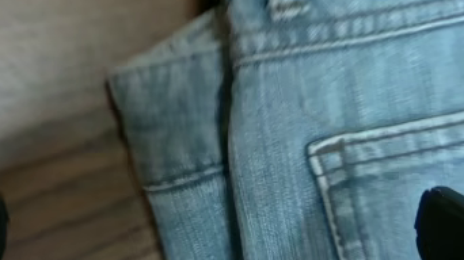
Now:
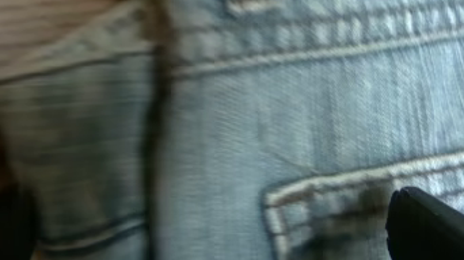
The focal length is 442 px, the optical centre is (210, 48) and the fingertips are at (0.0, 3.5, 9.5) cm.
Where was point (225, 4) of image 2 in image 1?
[268, 13]
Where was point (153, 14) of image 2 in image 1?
[218, 24]
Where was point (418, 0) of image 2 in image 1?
out of view
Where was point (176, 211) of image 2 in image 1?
[244, 157]
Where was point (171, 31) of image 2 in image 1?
[232, 35]
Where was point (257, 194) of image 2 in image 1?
[302, 147]
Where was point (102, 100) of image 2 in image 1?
[188, 85]
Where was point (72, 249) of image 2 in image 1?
[173, 187]
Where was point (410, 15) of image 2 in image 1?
[410, 11]
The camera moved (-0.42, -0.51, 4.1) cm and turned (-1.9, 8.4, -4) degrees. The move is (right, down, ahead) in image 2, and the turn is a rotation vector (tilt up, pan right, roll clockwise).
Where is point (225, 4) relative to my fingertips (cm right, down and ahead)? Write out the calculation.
Same point in image 1: (268, 13)
Lens distortion: small
Corrected for the turn = (268, 13) rotated by (1.9, -8.4, 4) degrees = (206, 0)
Parallax in x = 206 - 225 = -19 px
Pixels from centre = 206 - 210 = -4 px
Depth = (focal length * move right - pixels from centre * move ahead) / parallax = (442 * (-0.42) - (-4) * 4.1) / (-19) = (-185.64 - (-16.4)) / (-19) = -169.24 / (-19) = 8.9 cm
Right of the camera = (x - centre x) * depth / focal length = (225 - 210) * 8.9 / 442 = 0.3 cm
Down from the camera = (y - centre y) * depth / focal length = (4 - 48) * 8.9 / 442 = -0.9 cm
From the fingertips = (right, down, depth) - fingertips = (0.3, -0.9, 8.9) - (0.0, 3.5, 9.5) = (0.3, -4.4, -0.6) cm
Would the fingertips close on that exact spot? no
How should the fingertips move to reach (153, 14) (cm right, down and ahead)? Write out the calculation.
Same point in image 1: (218, 24)
Lens distortion: small
Corrected for the turn = (218, 24) rotated by (1.9, -8.4, 4) degrees = (155, 7)
Parallax in y = 7 - 14 = -7 px, too small to triangulate
Estimated depth: about 10.2 cm
Right of the camera = (x - centre x) * depth / focal length = (153 - 210) * 10.2 / 442 = -1.3 cm
Down from the camera = (y - centre y) * depth / focal length = (14 - 48) * 10.2 / 442 = -0.8 cm
From the fingertips = (right, down, depth) - fingertips = (-1.3, -0.8, 10.2) - (0.0, 3.5, 9.5) = (-1.3, -4.3, 0.7) cm
Would the fingertips close on that exact spot? no
